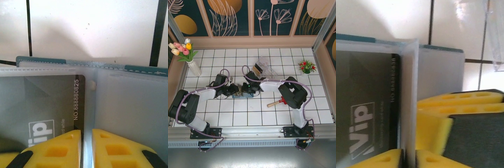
offset from gripper axis to the dark grey credit card at column 354, row 116 (centimetres; count right and down as positive): [-3, -1]
end effector tip to the box at column 503, row 25 distance (centimetres): 23
